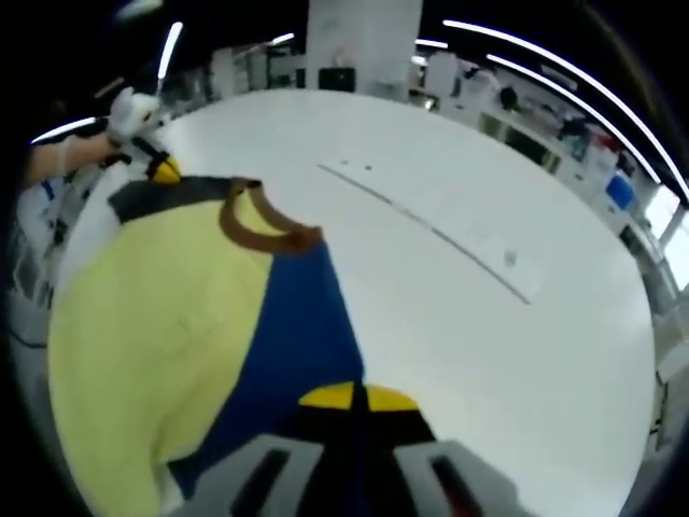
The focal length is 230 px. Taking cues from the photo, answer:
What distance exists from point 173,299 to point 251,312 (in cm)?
7.6

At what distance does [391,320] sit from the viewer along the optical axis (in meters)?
0.149

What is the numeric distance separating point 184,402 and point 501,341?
0.735ft

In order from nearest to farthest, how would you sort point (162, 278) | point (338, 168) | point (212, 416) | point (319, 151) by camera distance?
point (212, 416) → point (162, 278) → point (338, 168) → point (319, 151)

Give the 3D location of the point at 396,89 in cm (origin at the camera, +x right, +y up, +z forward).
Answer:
(45.9, 207.0, 181.8)

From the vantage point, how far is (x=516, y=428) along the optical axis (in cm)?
10.0

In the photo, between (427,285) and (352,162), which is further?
(352,162)

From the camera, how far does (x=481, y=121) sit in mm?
1399

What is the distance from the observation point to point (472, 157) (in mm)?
356

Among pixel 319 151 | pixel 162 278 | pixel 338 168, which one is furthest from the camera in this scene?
pixel 319 151

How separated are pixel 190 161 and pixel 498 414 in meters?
0.569

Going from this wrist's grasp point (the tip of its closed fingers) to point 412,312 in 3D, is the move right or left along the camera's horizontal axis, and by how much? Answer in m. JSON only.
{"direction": "right", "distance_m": 0.029}

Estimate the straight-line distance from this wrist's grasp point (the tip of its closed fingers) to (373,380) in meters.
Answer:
0.007

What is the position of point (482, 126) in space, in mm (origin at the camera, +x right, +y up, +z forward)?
(1156, 1370, 1461)

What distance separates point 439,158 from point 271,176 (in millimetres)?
268

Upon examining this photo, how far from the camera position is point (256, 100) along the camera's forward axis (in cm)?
72.3

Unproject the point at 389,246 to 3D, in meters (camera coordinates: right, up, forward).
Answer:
(0.029, 0.027, 0.191)

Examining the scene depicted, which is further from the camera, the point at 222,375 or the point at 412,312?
the point at 412,312

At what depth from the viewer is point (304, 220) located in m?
0.205

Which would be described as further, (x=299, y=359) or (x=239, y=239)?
(x=239, y=239)

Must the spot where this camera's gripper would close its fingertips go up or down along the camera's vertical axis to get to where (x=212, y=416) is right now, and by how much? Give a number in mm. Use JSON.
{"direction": "down", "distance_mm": 27}

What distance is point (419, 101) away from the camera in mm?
2247

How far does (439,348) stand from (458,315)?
32 millimetres

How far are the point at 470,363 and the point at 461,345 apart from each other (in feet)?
0.049

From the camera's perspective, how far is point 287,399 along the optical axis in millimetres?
105

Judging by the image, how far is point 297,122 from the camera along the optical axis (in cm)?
42.2

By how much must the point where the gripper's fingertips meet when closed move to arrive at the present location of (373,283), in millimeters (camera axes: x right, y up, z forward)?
(2, 51, 39)
